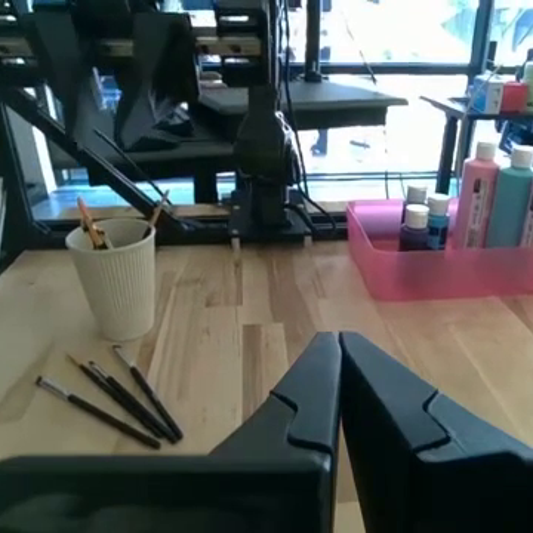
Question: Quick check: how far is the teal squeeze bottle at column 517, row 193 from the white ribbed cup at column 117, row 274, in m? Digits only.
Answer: 0.461

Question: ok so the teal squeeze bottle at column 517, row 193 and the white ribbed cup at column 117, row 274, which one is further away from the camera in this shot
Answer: teal squeeze bottle

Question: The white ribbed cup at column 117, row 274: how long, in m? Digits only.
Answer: 0.126

